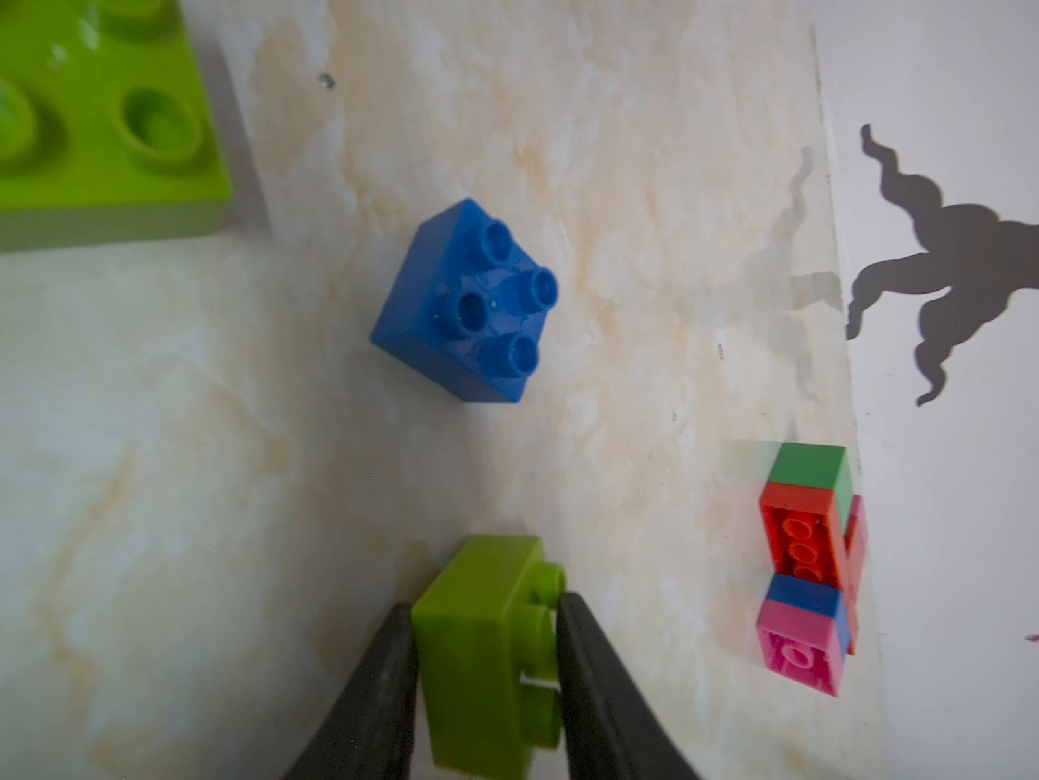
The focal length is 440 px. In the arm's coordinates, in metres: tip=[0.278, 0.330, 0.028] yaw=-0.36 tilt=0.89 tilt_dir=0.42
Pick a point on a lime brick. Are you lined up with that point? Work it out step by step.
Lime brick: at (486, 642)
Spot straight below the gripper: (489, 624)
Error right in the image ≈ -0.011 m
Error up in the image ≈ 0.002 m
Image right, in the arm's axes = (cos(yaw), sin(yaw)) = (cos(-0.36), sin(-0.36)) = (0.936, -0.352)
Image up, in the arm's axes = (-sin(yaw), cos(yaw)) = (0.352, 0.936)
Move = error right × image right + error up × image up = -0.011 × (0.936, -0.352) + 0.002 × (0.352, 0.936) = (-0.010, 0.006) m
Goal = tip + move = (0.278, 0.330) + (-0.010, 0.006) = (0.268, 0.336) m
Distance to move = √((-0.010)² + 0.006²) = 0.012 m
Lined up (within 0.02 m)? 0.012 < 0.02, so yes
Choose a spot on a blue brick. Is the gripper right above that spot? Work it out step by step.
Blue brick: at (466, 304)
Spot straight below the gripper: (489, 624)
Error right in the image ≈ -0.012 m
Error up in the image ≈ 0.063 m
Image right, in the arm's axes = (cos(yaw), sin(yaw)) = (cos(-0.36), sin(-0.36)) = (0.936, -0.352)
Image up, in the arm's axes = (-sin(yaw), cos(yaw)) = (0.352, 0.936)
Move = error right × image right + error up × image up = -0.012 × (0.936, -0.352) + 0.063 × (0.352, 0.936) = (0.011, 0.063) m
Goal = tip + move = (0.278, 0.330) + (0.011, 0.063) = (0.289, 0.393) m
Distance to move = √(0.011² + 0.063²) = 0.064 m
Lined up (within 0.02 m)? 0.064 ≥ 0.02, so no
